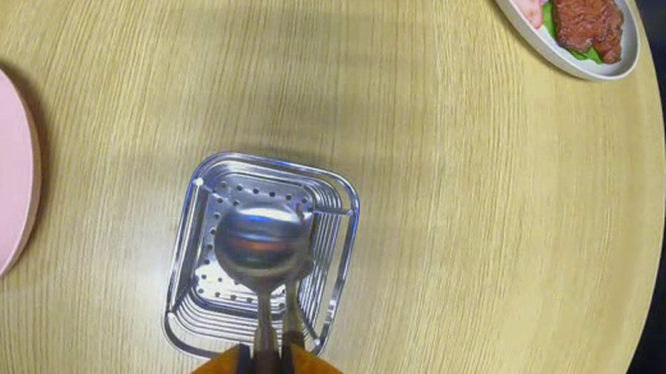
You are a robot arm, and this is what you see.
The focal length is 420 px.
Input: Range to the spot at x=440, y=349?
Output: Its depth is about 278 mm.
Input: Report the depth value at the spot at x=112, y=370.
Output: 240 mm or so.
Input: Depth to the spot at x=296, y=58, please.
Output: Depth: 277 mm.
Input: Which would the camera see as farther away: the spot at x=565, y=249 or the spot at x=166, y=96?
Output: The spot at x=565, y=249, I'd say.
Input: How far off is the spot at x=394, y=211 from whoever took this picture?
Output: I'd estimate 279 mm.
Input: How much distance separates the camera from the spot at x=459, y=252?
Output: Roughly 285 mm.
